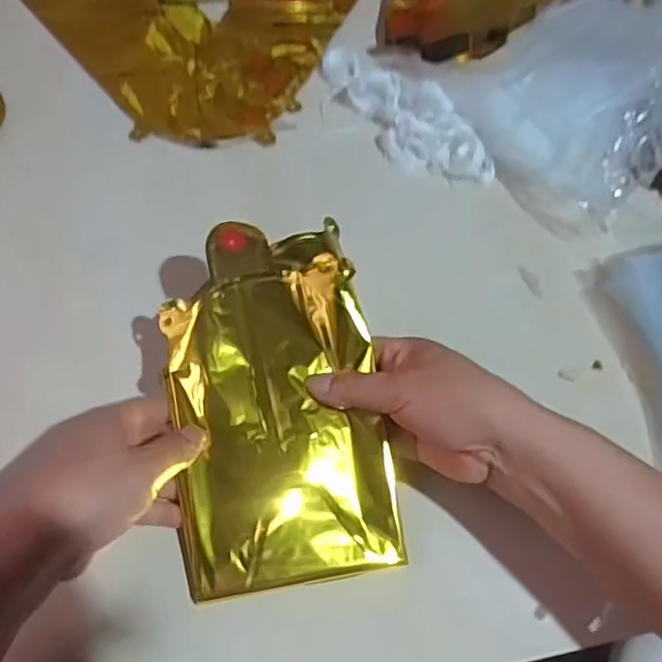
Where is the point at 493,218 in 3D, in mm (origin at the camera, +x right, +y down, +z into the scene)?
(125, -85, 543)

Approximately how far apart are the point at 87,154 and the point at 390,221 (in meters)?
0.257

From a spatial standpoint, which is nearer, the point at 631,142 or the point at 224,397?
the point at 224,397

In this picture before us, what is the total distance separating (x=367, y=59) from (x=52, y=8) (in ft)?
0.986

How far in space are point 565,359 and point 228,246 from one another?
0.258m

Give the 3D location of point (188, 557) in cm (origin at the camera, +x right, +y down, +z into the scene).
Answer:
(-8.5, 13.5, 35.0)

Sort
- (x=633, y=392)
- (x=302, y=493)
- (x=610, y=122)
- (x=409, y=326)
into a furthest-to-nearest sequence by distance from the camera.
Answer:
(x=610, y=122) → (x=409, y=326) → (x=633, y=392) → (x=302, y=493)

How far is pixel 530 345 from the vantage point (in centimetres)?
49.6

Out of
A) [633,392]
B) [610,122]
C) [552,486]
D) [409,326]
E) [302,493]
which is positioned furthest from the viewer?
[610,122]

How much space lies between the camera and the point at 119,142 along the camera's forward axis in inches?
20.69

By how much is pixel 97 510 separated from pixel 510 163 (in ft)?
1.462

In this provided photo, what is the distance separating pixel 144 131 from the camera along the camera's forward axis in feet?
1.760

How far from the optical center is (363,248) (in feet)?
1.803

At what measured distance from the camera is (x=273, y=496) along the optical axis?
36.2 centimetres

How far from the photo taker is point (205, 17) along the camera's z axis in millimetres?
633

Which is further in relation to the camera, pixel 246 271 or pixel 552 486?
pixel 246 271

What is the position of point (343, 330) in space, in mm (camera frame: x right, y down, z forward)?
(6, 2, 395)

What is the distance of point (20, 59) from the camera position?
1.838 ft

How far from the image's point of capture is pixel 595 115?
58.6 centimetres

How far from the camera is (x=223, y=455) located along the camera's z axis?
36.3 cm

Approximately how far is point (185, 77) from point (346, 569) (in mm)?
451

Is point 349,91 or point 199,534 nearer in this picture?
point 199,534

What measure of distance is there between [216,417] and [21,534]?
0.454 feet
